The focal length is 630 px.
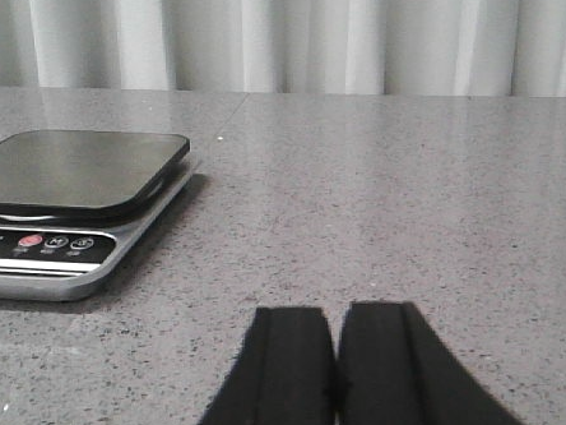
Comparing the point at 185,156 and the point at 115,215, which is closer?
the point at 115,215

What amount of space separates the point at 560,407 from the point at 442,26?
0.590 meters

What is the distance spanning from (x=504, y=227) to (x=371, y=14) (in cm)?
41.6

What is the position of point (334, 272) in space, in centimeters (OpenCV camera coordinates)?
(3.0, 3.4, 36.0)

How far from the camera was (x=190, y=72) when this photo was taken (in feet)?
2.669

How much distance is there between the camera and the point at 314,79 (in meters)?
0.797

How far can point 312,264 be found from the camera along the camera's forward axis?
0.370 m

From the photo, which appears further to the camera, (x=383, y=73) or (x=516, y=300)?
(x=383, y=73)

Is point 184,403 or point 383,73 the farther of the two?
point 383,73

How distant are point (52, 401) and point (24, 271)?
8.3 centimetres

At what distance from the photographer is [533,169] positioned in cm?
51.5

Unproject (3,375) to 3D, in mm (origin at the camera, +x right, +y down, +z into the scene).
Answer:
(-120, 70, 285)

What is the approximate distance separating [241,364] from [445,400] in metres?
0.030

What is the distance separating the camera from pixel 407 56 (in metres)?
0.772

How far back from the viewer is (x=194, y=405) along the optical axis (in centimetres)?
26.4

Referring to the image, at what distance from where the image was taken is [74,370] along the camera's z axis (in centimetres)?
28.7

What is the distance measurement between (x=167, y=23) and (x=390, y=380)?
2.463 ft

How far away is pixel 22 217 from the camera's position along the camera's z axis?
1.220ft

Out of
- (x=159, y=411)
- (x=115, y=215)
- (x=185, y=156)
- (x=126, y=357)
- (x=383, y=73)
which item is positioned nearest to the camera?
(x=159, y=411)

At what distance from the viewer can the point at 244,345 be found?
0.099 metres

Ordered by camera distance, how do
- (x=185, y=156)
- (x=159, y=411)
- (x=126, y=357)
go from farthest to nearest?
(x=185, y=156) > (x=126, y=357) > (x=159, y=411)

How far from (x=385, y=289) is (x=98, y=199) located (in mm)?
172

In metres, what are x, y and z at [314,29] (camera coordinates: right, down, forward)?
(0.039, -0.227, 0.772)
